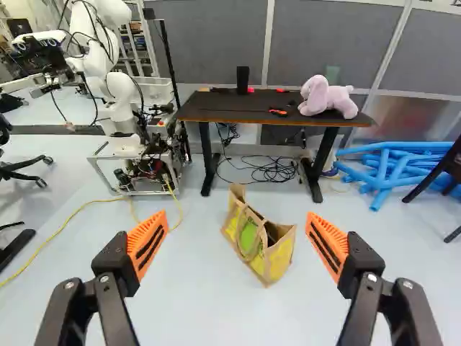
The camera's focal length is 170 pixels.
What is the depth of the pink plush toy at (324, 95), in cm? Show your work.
Real size ~ 23.8 cm
Edges: (302, 94), (349, 98)
Size in pixels = sqrt((349 - 302)**2 + (98 - 94)**2) = 47 px
Distance = focal length * real size / size in pixels = 170 * 23.8 / 47 = 86.1 cm
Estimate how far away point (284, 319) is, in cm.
79.0
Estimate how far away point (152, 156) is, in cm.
106.4
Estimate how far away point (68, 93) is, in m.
3.541
